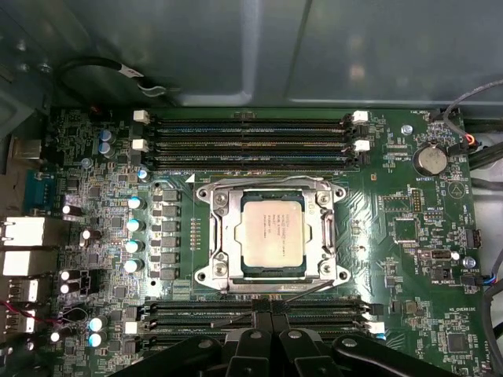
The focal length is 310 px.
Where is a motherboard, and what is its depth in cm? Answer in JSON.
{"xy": [198, 212], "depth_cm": 21.2}
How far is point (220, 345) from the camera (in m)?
0.105
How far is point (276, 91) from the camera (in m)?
0.205
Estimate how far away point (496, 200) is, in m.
0.233
